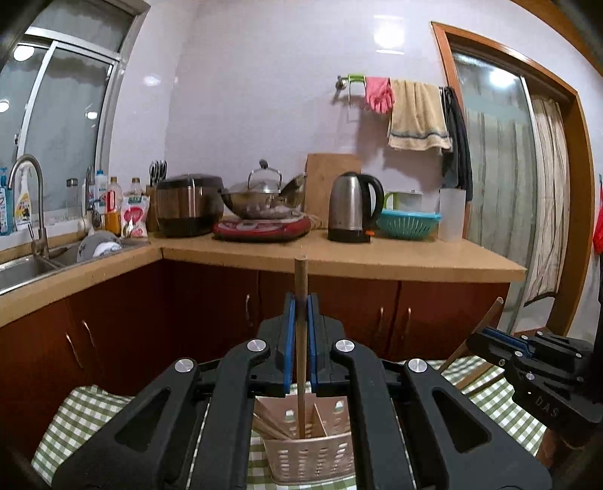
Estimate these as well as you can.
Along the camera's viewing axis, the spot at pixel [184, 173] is 123 cm out.
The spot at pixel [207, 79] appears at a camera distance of 109 cm.
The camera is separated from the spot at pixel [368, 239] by 74 cm.
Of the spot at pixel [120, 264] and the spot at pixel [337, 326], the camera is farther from the spot at pixel [120, 264].
